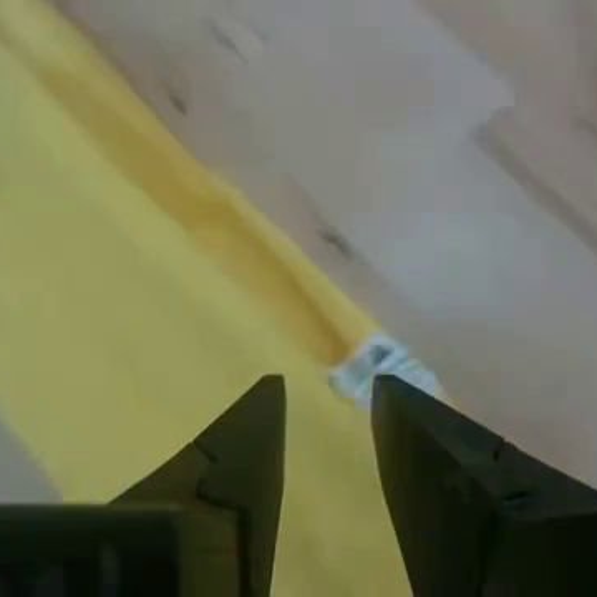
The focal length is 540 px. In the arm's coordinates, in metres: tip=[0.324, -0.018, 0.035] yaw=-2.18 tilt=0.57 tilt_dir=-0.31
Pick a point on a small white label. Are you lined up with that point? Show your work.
Small white label: pixel (380, 357)
Going straight down, the gripper lands at: (345, 395)
Offset right in the picture ~ 0.011 m
Offset up in the picture ~ 0.011 m
Picture right, in the arm's axes = (cos(yaw), sin(yaw)) = (cos(-2.18), sin(-2.18)) = (-0.572, -0.820)
Picture up, in the arm's axes = (-sin(yaw), cos(yaw)) = (0.820, -0.572)
Move = offset right * picture right + offset up * picture up = 0.011 * (-0.572, -0.820) + 0.011 * (0.820, -0.572) = (0.003, -0.015) m
Target = tip + move = (0.324, -0.018) + (0.003, -0.015) = (0.327, -0.033) m
Distance to move = sqrt(0.003**2 + (-0.015)**2) = 0.015 m
Lined up (within 0.02 m)? 0.015 < 0.02, so yes
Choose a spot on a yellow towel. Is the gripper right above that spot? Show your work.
Yellow towel: pixel (115, 296)
Going straight down, the gripper lands at: (345, 395)
Offset right in the picture ~ -0.073 m
Offset up in the picture ~ 0.031 m
Picture right, in the arm's axes = (cos(yaw), sin(yaw)) = (cos(-2.18), sin(-2.18)) = (-0.572, -0.820)
Picture up, in the arm's axes = (-sin(yaw), cos(yaw)) = (0.820, -0.572)
Move = offset right * picture right + offset up * picture up = -0.073 * (-0.572, -0.820) + 0.031 * (0.820, -0.572) = (0.067, 0.042) m
Target = tip + move = (0.324, -0.018) + (0.067, 0.042) = (0.391, 0.024) m
Distance to move = sqrt(0.067**2 + 0.042**2) = 0.079 m
Lined up (within 0.02 m)? 0.079 >= 0.02, so no
